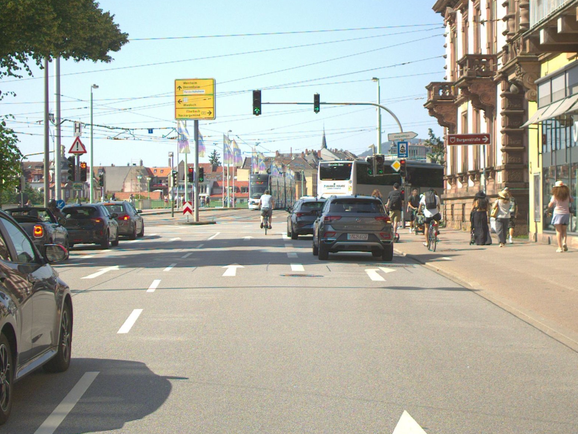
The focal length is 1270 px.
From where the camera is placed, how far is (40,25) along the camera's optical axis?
28.9 m

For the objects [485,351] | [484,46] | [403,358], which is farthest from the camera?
[484,46]

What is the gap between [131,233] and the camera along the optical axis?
42.4 m

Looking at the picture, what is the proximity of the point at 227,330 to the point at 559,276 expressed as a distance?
9.98 m

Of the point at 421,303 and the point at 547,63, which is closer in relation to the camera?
the point at 421,303

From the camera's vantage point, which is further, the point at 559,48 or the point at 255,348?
the point at 559,48

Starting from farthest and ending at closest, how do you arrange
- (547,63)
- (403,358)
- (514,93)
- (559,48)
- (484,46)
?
1. (484,46)
2. (514,93)
3. (547,63)
4. (559,48)
5. (403,358)

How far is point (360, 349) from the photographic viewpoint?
1246 cm

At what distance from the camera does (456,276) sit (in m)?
24.2

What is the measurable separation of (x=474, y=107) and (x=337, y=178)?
1454 cm

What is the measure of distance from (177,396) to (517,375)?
316 centimetres

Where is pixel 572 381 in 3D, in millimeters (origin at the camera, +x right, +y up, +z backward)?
(2421, -1395, -10865)

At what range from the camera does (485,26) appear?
50.3m

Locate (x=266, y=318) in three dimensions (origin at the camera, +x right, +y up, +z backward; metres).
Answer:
(-0.27, -1.21, -15.35)

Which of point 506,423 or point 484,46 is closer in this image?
point 506,423

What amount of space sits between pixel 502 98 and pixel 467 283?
24.2 meters

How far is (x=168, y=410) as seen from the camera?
8995 millimetres

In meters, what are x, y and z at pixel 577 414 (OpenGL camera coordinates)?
(2.09, -1.42, -9.22)

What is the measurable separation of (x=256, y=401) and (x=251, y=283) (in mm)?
11747

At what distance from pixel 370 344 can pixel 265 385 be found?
3041 mm

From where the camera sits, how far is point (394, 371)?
11027 millimetres

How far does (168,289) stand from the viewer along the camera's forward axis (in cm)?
2010

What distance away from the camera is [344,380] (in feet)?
34.1
